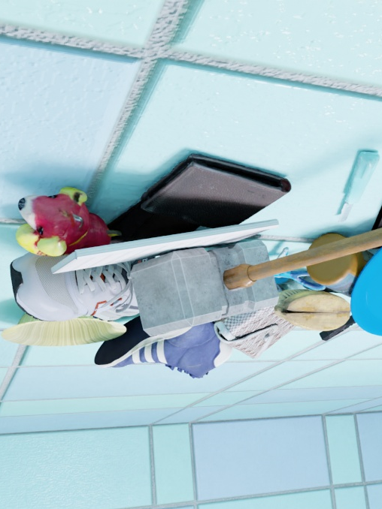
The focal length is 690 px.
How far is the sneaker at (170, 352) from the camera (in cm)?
114.1
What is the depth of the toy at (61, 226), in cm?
70.1
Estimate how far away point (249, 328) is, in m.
1.095
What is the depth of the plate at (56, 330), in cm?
107.4
